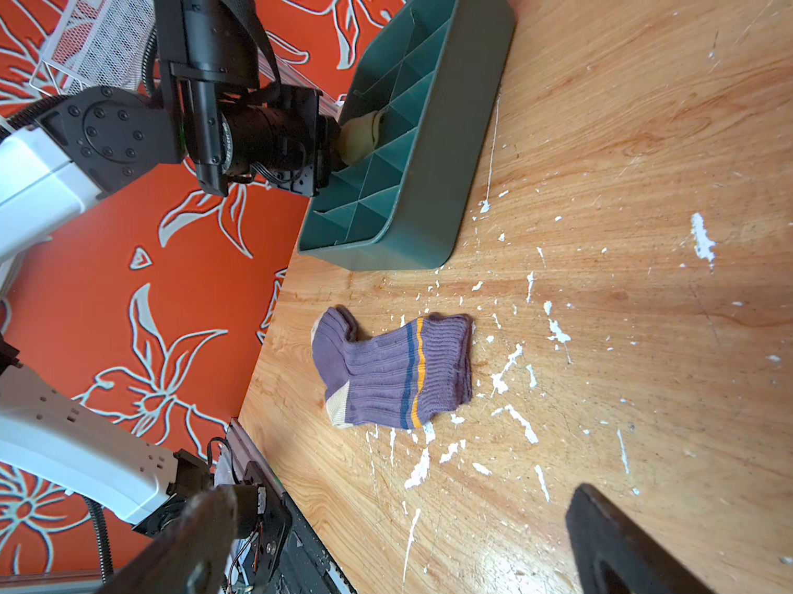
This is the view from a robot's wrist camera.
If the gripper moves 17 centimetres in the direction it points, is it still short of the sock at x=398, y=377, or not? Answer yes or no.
yes
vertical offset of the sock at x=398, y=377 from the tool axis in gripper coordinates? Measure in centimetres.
Shift 12.5 centimetres down.
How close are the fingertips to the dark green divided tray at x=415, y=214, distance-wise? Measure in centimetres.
24.5 centimetres in a straight line.
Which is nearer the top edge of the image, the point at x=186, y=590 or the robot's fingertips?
The robot's fingertips are closer to the top edge than the point at x=186, y=590.
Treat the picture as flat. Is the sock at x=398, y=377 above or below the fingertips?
In the picture, the sock at x=398, y=377 is above the fingertips.
